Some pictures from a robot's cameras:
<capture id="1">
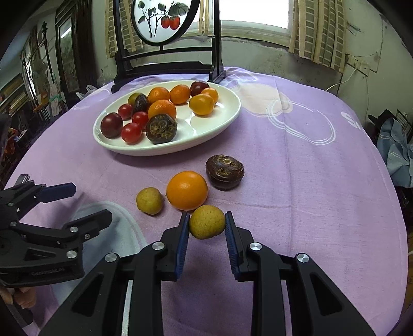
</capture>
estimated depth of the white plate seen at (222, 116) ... 248 mm.
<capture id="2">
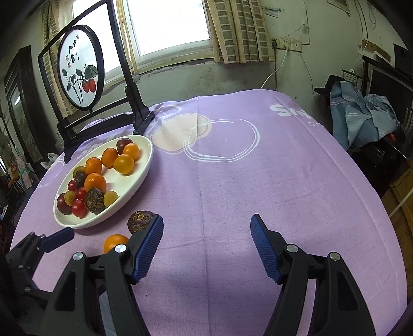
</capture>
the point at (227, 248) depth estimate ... 159 mm.
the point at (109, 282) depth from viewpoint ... 48 mm.
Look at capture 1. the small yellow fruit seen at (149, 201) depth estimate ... 141 mm.
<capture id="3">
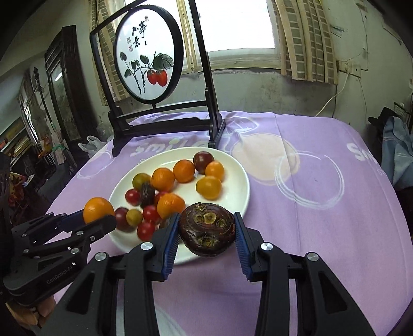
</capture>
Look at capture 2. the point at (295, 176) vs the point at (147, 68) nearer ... The point at (295, 176).
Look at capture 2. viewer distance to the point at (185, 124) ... 366 mm.
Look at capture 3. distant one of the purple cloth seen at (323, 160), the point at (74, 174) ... The point at (74, 174).
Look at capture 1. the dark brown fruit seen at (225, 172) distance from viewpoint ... 161 mm.
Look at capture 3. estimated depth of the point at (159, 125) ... 452 mm.
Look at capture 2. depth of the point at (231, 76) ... 864 mm.
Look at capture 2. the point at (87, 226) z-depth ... 181 mm.
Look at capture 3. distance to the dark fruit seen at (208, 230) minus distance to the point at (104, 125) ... -1165 mm.
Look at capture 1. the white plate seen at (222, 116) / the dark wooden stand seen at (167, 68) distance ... 313 mm.
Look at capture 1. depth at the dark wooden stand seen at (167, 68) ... 397 mm.
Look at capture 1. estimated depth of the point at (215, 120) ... 244 mm.
